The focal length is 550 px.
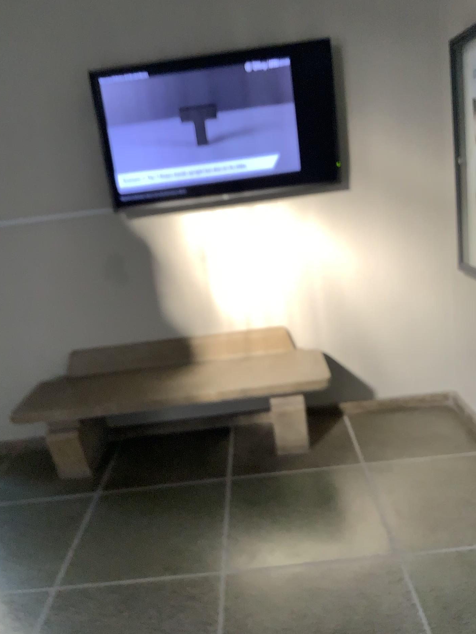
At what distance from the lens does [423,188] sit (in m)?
3.05

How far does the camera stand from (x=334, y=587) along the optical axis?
2017mm

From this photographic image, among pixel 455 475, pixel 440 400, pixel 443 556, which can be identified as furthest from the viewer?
pixel 440 400

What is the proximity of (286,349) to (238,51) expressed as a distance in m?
1.67

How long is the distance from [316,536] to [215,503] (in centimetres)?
54

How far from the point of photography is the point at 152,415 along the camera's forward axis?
9.32 ft

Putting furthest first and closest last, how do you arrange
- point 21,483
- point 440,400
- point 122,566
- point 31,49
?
point 440,400 > point 21,483 > point 31,49 > point 122,566

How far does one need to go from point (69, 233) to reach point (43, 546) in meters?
1.68

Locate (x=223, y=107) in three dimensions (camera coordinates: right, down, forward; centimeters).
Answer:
(-8, -111, 288)

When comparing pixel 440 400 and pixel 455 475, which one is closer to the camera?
pixel 455 475

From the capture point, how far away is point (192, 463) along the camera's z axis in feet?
9.90

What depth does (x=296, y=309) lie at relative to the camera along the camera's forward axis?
325 centimetres

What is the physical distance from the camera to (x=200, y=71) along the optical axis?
2.83 m

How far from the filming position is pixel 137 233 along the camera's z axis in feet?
10.4

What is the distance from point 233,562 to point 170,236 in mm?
1778

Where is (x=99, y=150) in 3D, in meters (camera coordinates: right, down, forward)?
(-0.77, -0.92, 3.02)

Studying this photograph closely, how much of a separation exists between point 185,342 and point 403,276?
4.41 feet

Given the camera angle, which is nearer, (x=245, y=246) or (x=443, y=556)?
(x=443, y=556)

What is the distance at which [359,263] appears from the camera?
318 cm

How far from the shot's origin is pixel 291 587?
6.70 ft

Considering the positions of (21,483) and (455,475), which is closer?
(455,475)

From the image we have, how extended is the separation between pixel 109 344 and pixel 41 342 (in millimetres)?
420

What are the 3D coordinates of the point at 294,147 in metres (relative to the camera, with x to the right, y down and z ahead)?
(0.30, -0.91, 2.92)
